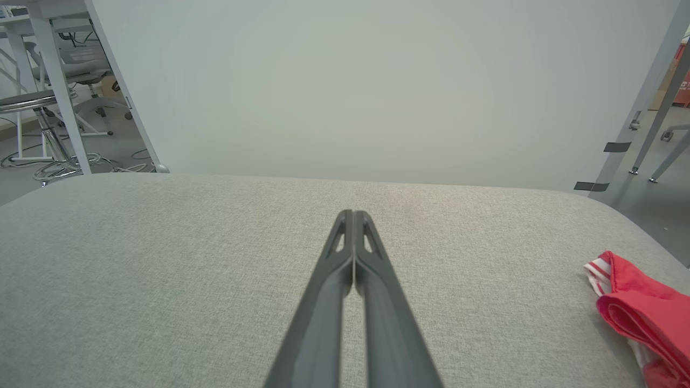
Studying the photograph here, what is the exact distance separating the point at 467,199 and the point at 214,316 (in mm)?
358

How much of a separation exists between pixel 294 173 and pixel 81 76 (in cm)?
208.9

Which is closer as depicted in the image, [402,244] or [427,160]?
[402,244]

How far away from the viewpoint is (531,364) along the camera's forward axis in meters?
0.197

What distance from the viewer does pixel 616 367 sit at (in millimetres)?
190

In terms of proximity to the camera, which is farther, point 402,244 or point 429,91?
point 429,91

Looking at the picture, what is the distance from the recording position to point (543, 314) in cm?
23.0

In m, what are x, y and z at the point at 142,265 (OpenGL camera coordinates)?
(-0.226, -0.081, -0.289)

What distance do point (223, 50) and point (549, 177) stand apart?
0.779 m

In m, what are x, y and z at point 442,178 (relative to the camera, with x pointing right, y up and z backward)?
(0.234, 0.036, -0.631)

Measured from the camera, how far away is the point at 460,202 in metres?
0.389

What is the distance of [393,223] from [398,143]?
12.39 inches

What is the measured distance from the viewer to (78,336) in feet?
0.732

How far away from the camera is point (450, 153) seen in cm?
59.5

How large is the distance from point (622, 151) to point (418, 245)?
1.762 ft

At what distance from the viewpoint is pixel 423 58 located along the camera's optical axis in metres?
0.507

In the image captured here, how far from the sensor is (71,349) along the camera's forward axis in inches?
8.41

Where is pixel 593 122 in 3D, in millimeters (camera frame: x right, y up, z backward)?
(483, 139, -494)

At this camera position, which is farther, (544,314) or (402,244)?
(402,244)

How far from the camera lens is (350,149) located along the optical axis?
0.649 meters

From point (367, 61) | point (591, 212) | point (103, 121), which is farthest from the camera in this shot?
point (103, 121)

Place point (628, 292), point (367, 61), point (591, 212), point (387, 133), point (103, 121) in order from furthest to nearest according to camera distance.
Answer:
point (103, 121), point (387, 133), point (367, 61), point (591, 212), point (628, 292)

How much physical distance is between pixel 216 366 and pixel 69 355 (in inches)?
5.30
